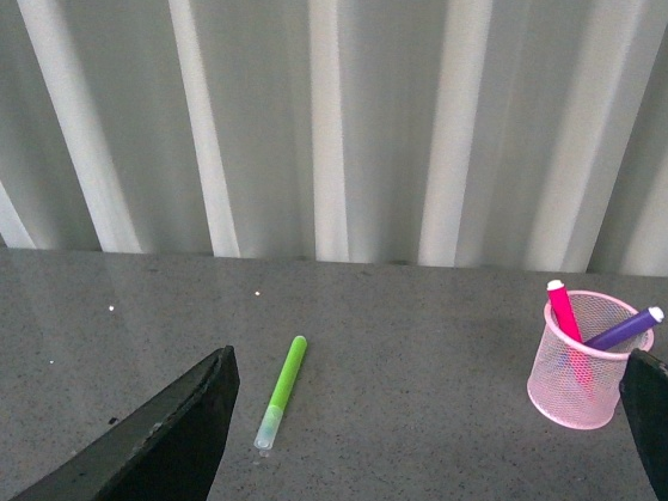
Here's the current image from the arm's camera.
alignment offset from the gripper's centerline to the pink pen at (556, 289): right by 5.4 in, down by 5.7 in
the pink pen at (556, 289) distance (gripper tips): 12.7 in
